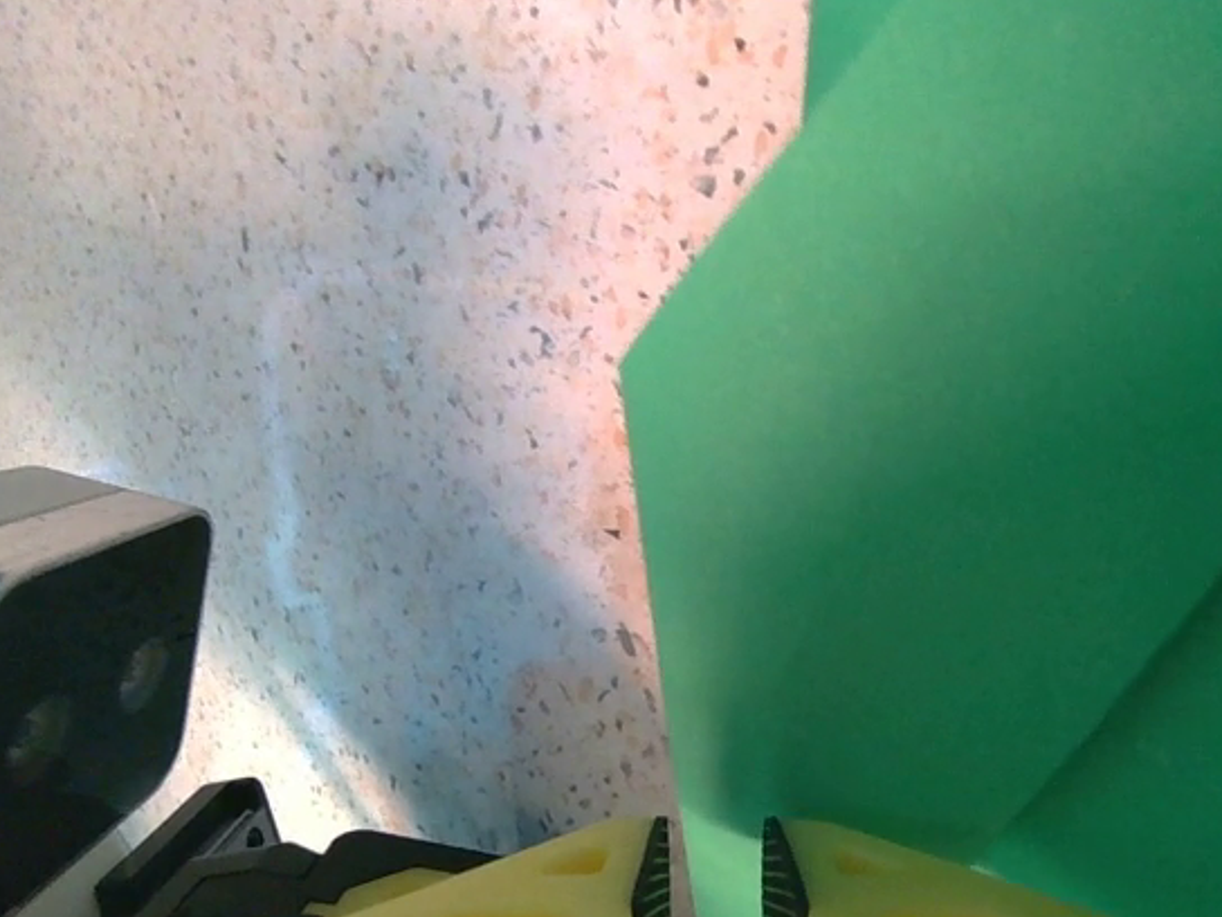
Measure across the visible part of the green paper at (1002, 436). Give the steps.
Physical span ≈ 6.0 cm
Edge pixels: (735, 218), (1199, 597)
Span in the image = √((1199 − 735)² + (597 − 218)²) = 599 px
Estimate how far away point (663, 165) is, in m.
0.107
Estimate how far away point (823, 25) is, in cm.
8.9
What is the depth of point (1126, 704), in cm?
8.1
